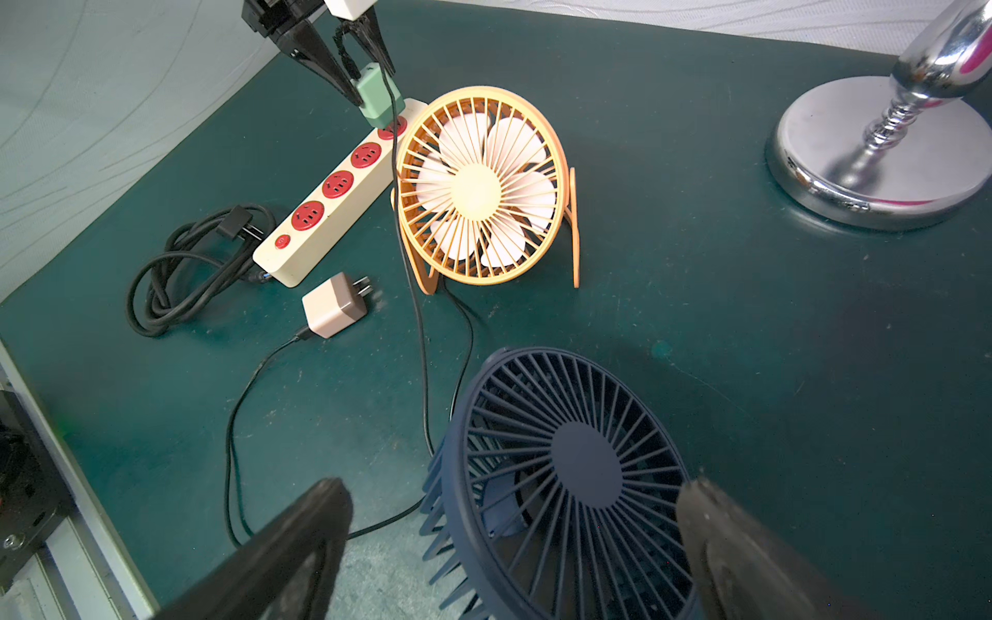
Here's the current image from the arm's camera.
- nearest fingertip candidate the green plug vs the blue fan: The blue fan
